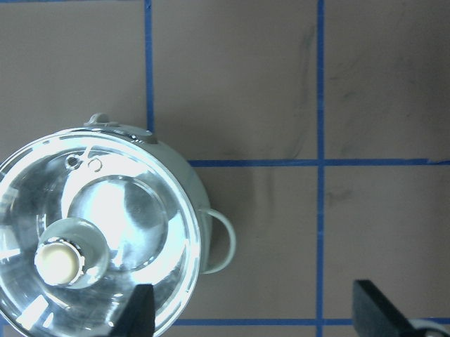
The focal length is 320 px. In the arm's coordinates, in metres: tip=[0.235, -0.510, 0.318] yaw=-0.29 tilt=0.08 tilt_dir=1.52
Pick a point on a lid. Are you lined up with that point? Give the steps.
Lid: at (107, 224)
Where the gripper would land: (240, 205)
Gap right in the picture ≈ -0.168 m
Gap up in the picture ≈ -0.013 m
Picture right, in the arm's axes = (cos(yaw), sin(yaw)) = (cos(-0.29), sin(-0.29)) = (0.958, -0.286)
Picture up, in the arm's axes = (-sin(yaw), cos(yaw)) = (0.286, 0.958)
Move = gap right * picture right + gap up * picture up = -0.168 * (0.958, -0.286) + (-0.013) * (0.286, 0.958) = (-0.165, 0.036) m
New position = tip + move = (0.235, -0.510) + (-0.165, 0.036) = (0.070, -0.474) m
Distance to move = sqrt((-0.165)^2 + 0.036^2) = 0.169 m
Lined up (within 0.02 m)? 0.169 >= 0.02, so no
